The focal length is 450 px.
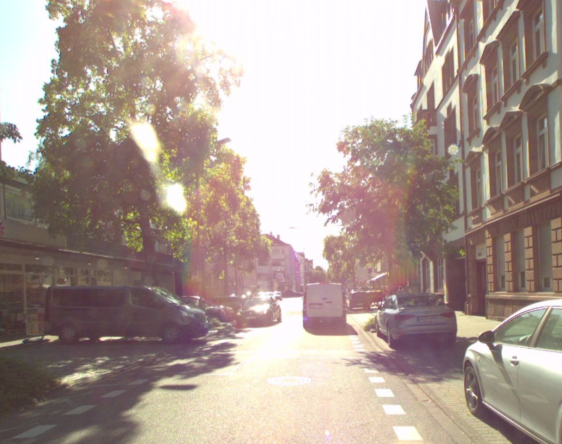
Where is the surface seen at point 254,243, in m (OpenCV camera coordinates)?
(-1.89, 1.66, 33.38)

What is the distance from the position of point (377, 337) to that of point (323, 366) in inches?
224

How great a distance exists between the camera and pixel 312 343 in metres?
12.8

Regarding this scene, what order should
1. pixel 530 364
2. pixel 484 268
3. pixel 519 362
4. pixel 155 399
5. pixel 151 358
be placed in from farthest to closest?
pixel 484 268, pixel 151 358, pixel 155 399, pixel 519 362, pixel 530 364

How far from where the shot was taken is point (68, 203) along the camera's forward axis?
60.3ft

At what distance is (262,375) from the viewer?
8038mm

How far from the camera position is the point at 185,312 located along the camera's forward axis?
14.5 meters

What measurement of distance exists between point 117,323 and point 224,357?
5.51 meters

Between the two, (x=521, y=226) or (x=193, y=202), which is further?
(x=193, y=202)

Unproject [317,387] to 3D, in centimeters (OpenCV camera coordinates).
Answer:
(60, 267, 698)

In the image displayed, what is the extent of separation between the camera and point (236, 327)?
802 inches

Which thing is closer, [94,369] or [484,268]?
[94,369]

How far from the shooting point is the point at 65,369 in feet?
32.3

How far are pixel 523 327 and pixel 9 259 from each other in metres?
21.7

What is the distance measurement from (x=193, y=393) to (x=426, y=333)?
6.61m

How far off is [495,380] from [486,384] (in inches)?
17.4

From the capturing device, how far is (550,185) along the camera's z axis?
45.8ft

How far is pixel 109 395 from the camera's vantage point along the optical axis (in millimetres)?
7067

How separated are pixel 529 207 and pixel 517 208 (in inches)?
26.9

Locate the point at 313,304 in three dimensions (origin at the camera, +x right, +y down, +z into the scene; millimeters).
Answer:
(1358, 3358, 17966)

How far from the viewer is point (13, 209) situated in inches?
849

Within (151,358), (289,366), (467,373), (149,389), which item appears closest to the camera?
(467,373)
